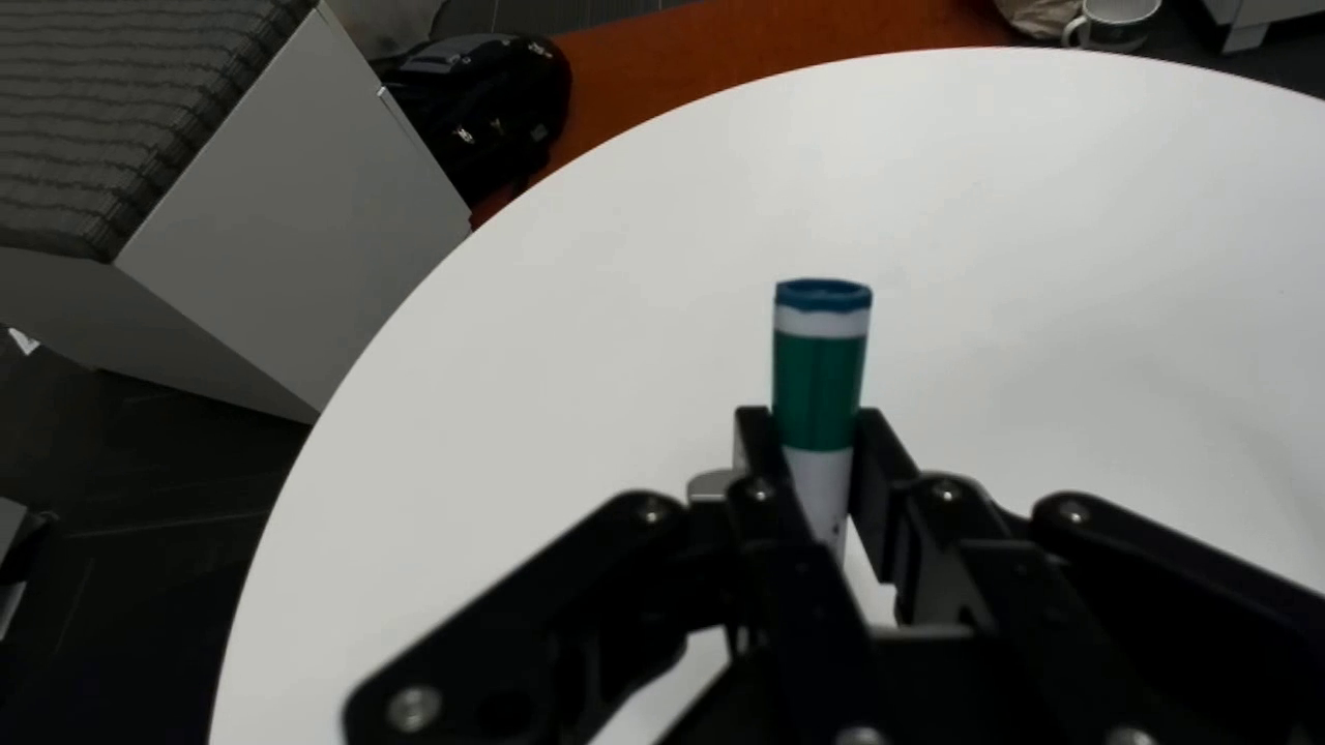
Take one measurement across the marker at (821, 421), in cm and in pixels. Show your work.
Real size: about 1.6 cm
Opposite edges: (774, 416), (853, 425)
Size in pixels = sqrt((853 - 774)^2 + (425 - 416)^2) = 80 px
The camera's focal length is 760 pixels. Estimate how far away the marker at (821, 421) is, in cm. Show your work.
Distance from the camera = focal length * real size / size in pixels = 760 * 1.6 / 80 = 15.2 cm
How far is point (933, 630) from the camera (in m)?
0.098
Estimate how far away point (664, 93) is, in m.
1.479
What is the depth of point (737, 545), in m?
0.111
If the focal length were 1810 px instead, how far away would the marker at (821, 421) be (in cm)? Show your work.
Distance from the camera = focal length * real size / size in pixels = 1810 * 1.6 / 80 = 36.2 cm
